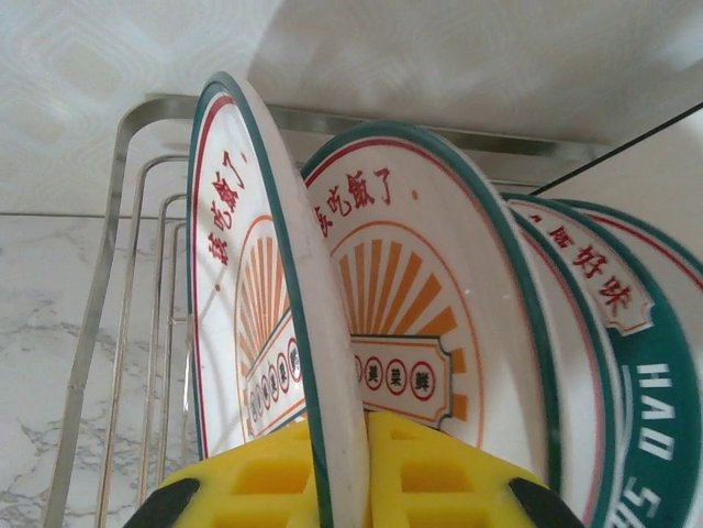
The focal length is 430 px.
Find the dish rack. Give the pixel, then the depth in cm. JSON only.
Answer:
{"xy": [100, 264], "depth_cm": 16.3}

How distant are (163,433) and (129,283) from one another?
9.3 cm

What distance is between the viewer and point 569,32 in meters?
0.19

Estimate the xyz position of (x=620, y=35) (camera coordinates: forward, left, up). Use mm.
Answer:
(192, -121, 104)

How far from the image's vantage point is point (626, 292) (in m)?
0.15

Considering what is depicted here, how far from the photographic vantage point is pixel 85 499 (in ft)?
0.72

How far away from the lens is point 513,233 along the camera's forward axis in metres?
0.10

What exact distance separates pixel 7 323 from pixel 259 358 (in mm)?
180

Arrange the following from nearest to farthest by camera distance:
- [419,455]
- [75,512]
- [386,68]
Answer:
[419,455] < [386,68] < [75,512]

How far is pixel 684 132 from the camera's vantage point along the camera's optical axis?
0.20 metres

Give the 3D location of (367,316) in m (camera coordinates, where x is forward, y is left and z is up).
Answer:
(0.172, -0.006, -0.019)

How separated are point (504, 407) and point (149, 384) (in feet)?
0.69

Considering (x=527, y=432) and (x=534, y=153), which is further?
(x=534, y=153)

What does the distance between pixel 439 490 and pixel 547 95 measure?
0.715ft

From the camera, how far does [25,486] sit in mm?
217

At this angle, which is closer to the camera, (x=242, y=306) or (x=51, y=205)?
(x=242, y=306)

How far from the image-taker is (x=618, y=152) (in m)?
0.22

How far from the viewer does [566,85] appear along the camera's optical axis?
0.22 meters
